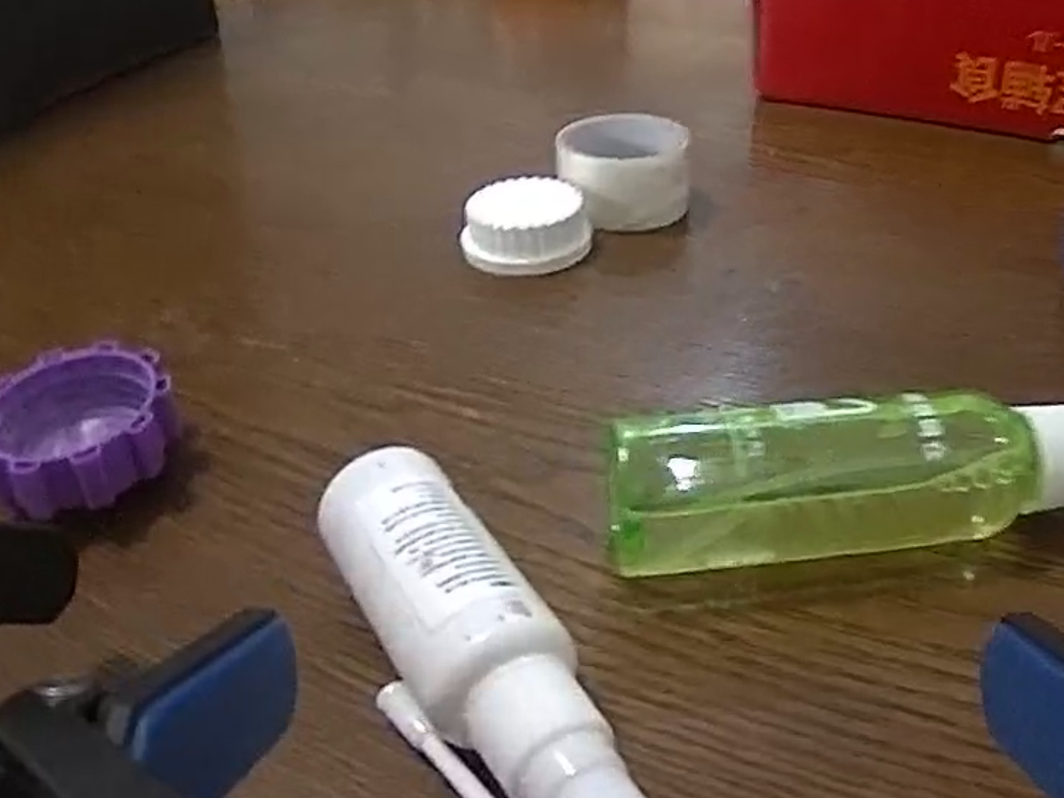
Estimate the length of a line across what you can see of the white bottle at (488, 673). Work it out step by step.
True span ≈ 2.7 cm
Endpoints: (425, 713), (563, 628)
Span in the image = √((563 - 425)² + (713 - 628)²) = 162 px
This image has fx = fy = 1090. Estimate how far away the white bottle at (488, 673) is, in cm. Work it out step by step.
Depth = focal length · true span / span in the image = 1090 · 2.7 / 162 = 18.2 cm
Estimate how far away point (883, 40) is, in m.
0.43
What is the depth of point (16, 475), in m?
0.22
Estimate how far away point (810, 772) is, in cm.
18.1
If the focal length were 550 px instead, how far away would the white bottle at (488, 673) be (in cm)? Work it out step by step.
Depth = focal length · true span / span in the image = 550 · 2.7 / 162 = 9.2 cm
